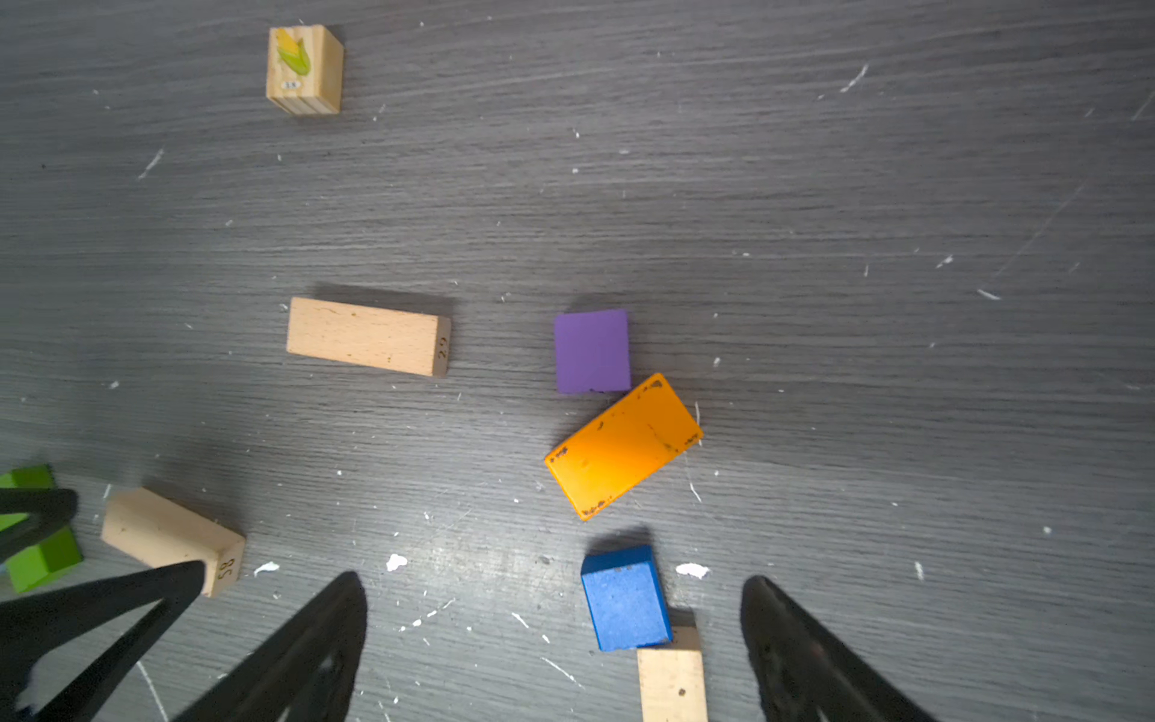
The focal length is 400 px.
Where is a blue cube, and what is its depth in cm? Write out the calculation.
Position in the image: (624, 600)
Edge pixels: (589, 609), (661, 590)
Apparent span = √((661 − 589)² + (609 − 590)²) = 74 px
Real span ≈ 2.9 cm
Distance from the camera = focal length × real span ÷ apparent span = 400 × 2.9 ÷ 74 = 15.7 cm
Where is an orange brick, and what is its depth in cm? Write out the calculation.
Position in the image: (621, 447)
Edge pixels: (562, 489), (683, 403)
Apparent span = √((683 − 562)² + (489 − 403)²) = 148 px
Real span ≈ 5.7 cm
Distance from the camera = focal length × real span ÷ apparent span = 400 × 5.7 ÷ 148 = 15.4 cm
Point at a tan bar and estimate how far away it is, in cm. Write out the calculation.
Position in the image: (671, 681)
Edge pixels: (638, 679), (703, 673)
Apparent span = √((703 − 638)² + (679 − 673)²) = 65 px
Real span ≈ 2.5 cm
Distance from the camera = focal length × real span ÷ apparent span = 400 × 2.5 ÷ 65 = 15.4 cm
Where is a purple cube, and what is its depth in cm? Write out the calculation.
Position in the image: (590, 349)
Edge pixels: (555, 354), (629, 350)
Apparent span = √((629 − 555)² + (354 − 350)²) = 74 px
Real span ≈ 2.9 cm
Distance from the camera = focal length × real span ÷ apparent span = 400 × 2.9 ÷ 74 = 15.7 cm
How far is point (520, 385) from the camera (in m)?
0.18
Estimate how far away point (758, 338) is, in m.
0.16
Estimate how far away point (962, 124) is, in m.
0.15
